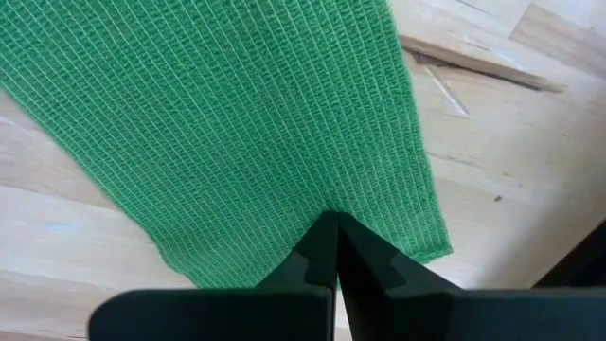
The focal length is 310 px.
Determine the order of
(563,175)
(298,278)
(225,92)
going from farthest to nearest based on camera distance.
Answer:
(563,175) > (225,92) > (298,278)

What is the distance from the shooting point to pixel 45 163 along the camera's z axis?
95 millimetres

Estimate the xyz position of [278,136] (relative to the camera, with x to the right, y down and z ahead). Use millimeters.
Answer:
(-9, -11, 93)

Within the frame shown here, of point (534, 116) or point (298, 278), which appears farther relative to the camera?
point (534, 116)

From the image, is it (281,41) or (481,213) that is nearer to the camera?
(281,41)

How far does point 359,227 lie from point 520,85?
6.2cm

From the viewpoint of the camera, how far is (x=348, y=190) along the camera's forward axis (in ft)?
0.34

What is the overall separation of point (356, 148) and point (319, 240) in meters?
0.03

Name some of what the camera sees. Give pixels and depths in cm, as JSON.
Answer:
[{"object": "ribbon", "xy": [219, 124], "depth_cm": 9.0}]

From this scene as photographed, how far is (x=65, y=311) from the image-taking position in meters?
0.14

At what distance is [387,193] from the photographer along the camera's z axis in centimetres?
10.5

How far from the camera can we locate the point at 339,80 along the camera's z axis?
8.4cm

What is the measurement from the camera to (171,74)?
3.20 inches

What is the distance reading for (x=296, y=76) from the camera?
0.08 m

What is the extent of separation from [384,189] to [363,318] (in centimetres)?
4.5

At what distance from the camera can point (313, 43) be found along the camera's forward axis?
7.8 centimetres

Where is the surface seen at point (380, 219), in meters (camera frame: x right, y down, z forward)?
(0.026, 0.017, 0.111)

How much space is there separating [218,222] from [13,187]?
0.07 m
